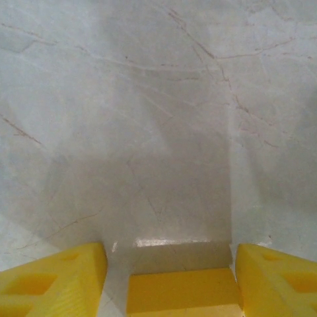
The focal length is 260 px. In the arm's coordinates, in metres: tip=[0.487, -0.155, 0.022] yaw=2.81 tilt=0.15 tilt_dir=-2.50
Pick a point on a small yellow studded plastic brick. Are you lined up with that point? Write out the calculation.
Small yellow studded plastic brick: at (181, 291)
Going straight down, the gripper lands at: (170, 256)
Offset right in the picture ≈ 0.004 m
Offset up in the picture ≈ -0.007 m
Picture right, in the arm's axes = (cos(yaw), sin(yaw)) = (cos(2.81), sin(2.81)) = (-0.946, 0.326)
Picture up, in the arm's axes = (-sin(yaw), cos(yaw)) = (-0.326, -0.946)
Move = offset right * picture right + offset up * picture up = 0.004 * (-0.946, 0.326) + (-0.007) * (-0.326, -0.946) = (-0.002, 0.008) m
Target = tip + move = (0.487, -0.155) + (-0.002, 0.008) = (0.485, -0.147) m
Length of the move = sqrt((-0.002)^2 + 0.008^2) = 0.008 m
Lined up (within 0.02 m)? 0.008 < 0.02, so yes
